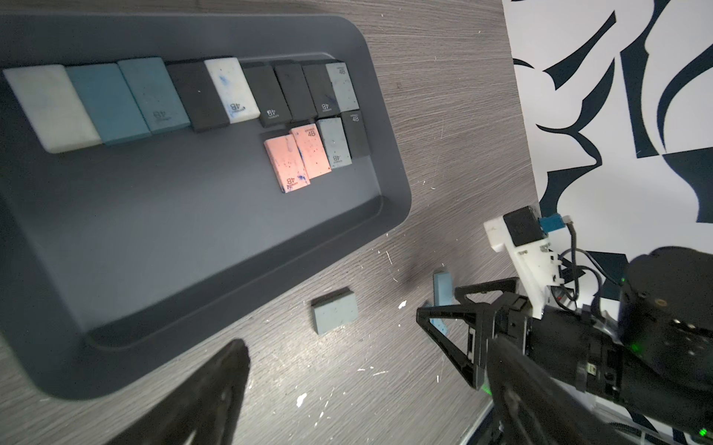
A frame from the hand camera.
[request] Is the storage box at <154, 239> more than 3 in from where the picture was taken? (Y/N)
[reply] Y
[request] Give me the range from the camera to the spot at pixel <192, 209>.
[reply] about 7.4 in
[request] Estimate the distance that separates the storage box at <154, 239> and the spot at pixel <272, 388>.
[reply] about 5.9 in
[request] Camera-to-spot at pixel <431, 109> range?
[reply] about 13.5 in
